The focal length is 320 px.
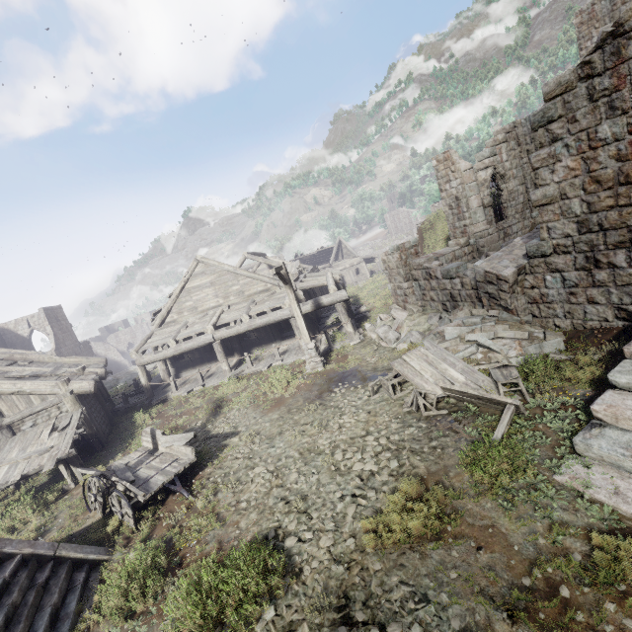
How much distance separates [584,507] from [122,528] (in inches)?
374

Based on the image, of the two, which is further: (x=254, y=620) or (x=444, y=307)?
(x=444, y=307)

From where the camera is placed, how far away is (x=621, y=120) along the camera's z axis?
22.0 feet

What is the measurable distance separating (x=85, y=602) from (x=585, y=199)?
13.9 meters

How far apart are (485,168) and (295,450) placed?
16813 mm

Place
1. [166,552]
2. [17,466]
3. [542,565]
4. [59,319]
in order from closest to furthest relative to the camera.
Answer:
[542,565] < [166,552] < [17,466] < [59,319]

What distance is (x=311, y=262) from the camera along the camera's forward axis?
151ft

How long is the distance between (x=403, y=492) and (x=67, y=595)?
6.74m

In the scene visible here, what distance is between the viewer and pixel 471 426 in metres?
7.11

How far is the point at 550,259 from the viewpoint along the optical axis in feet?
29.2

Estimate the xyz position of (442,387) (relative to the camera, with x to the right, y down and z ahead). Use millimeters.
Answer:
(3219, 1816, 8016)

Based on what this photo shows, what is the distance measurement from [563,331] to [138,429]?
16181mm

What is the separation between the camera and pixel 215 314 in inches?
674

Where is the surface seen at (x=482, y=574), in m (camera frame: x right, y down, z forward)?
(2.29, 3.55, 4.34)

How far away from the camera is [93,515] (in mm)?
8766

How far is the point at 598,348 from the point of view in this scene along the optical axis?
315 inches

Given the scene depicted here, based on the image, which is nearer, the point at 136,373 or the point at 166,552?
the point at 166,552

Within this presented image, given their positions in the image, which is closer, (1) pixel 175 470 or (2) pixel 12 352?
(1) pixel 175 470

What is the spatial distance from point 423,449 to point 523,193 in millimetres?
17311

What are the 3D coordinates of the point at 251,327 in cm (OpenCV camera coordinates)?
(-326, 57, 1591)

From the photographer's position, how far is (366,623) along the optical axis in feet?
13.9

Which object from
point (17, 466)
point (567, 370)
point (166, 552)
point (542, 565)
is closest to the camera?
point (542, 565)

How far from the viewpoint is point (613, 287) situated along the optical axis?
7906 mm
